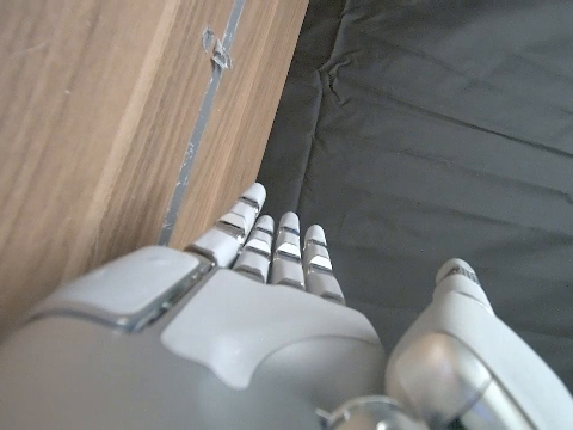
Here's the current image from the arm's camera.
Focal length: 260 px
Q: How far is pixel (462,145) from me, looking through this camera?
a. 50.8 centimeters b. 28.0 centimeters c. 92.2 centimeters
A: a
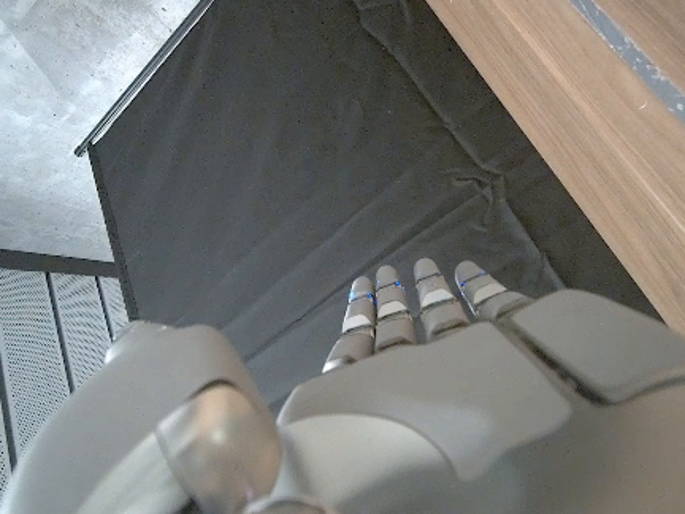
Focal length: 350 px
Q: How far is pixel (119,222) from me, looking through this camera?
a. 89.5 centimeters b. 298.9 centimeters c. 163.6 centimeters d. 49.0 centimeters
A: a
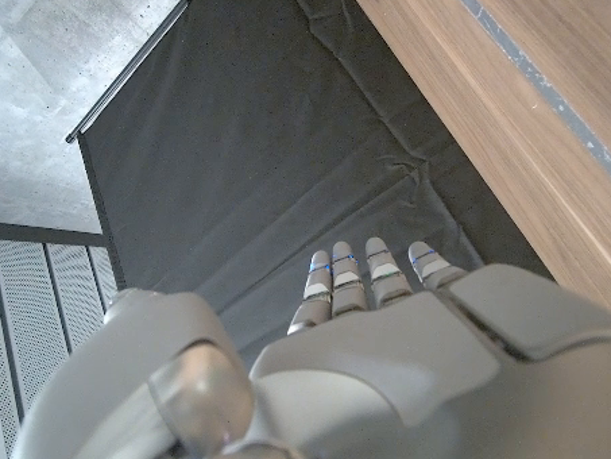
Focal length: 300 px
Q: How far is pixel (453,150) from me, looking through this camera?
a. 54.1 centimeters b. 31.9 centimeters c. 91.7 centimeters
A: a
